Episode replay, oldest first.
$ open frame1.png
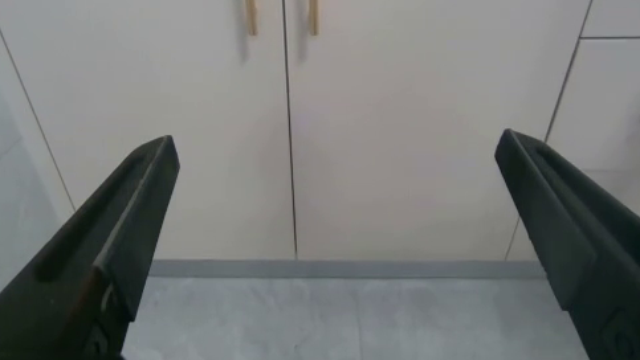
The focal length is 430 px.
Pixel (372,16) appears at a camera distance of 0.581 meters.
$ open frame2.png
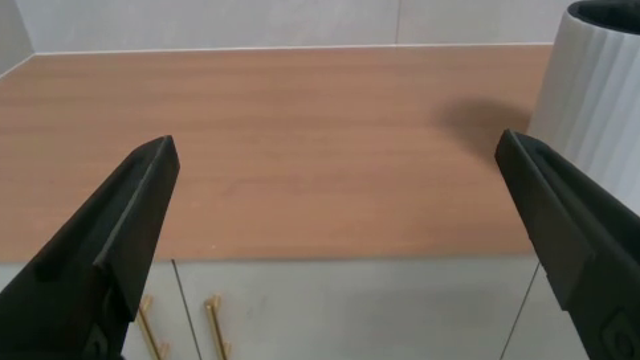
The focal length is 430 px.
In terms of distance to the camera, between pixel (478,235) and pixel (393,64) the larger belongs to pixel (393,64).
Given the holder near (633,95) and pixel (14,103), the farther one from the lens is pixel (14,103).
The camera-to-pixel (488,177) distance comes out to 0.533 meters.
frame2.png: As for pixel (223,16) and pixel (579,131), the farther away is pixel (223,16).
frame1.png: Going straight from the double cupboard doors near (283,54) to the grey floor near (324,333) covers 0.571 meters.
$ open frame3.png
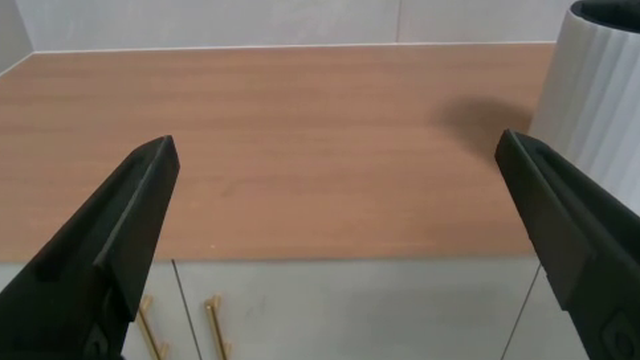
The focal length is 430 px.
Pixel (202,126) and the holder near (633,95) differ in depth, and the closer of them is the holder near (633,95).
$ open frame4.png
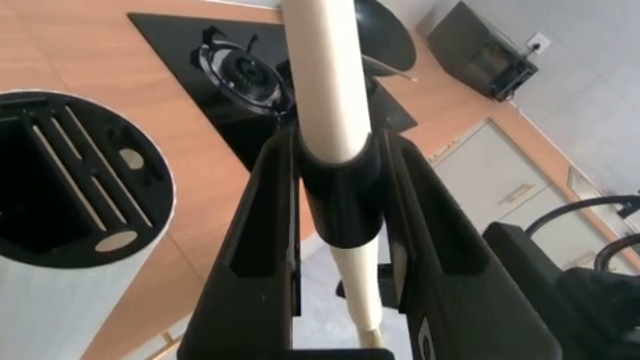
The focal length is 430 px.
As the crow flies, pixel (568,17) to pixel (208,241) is 1.728 meters.
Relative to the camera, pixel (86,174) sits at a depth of 0.280 meters.
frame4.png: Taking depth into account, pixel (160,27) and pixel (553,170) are 1.500 meters apart.
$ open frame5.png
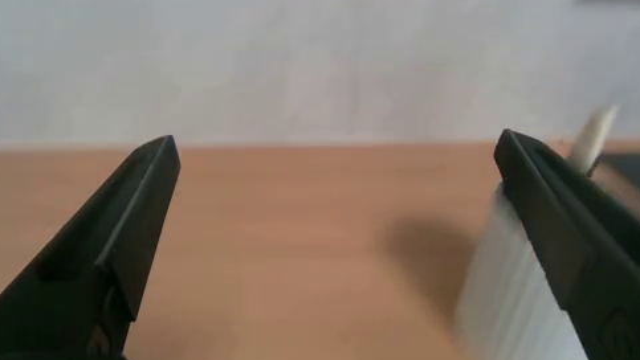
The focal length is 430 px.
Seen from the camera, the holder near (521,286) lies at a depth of 0.425 meters.
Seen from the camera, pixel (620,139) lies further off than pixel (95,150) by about 0.182 meters.
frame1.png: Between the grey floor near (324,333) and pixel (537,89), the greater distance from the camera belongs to the grey floor near (324,333).
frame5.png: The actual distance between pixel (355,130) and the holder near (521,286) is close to 0.573 meters.
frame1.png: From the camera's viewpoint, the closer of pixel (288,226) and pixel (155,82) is pixel (155,82).
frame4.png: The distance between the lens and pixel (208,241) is 0.576 meters.
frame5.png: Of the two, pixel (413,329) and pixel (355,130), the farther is pixel (355,130).
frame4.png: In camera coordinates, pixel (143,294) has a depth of 0.470 meters.
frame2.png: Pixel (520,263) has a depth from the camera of 0.474 meters.
